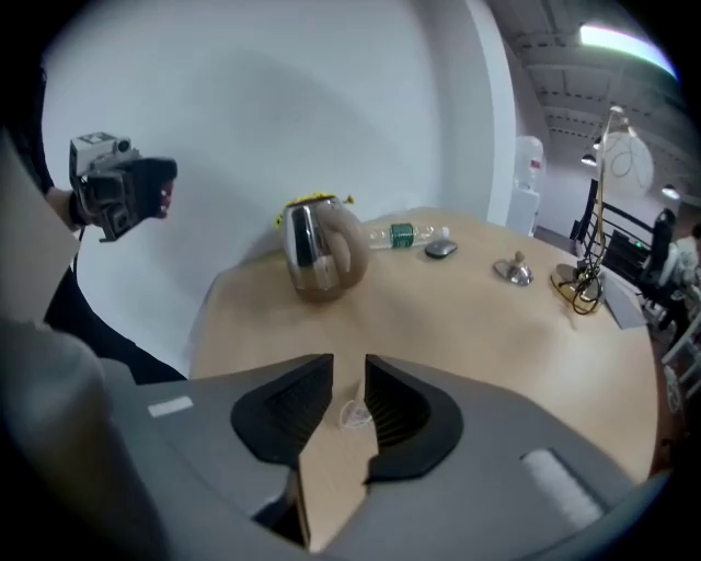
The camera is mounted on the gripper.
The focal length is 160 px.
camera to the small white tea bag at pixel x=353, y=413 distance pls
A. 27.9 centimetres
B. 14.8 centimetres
B.
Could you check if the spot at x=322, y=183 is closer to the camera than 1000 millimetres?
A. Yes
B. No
A.
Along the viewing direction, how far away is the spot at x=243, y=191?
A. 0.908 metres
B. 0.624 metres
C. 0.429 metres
C.
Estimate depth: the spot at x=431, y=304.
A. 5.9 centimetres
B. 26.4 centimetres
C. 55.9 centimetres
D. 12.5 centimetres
B.
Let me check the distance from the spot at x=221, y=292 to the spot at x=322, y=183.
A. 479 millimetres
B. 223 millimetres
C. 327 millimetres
A.
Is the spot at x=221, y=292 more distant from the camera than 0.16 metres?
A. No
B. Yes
B.
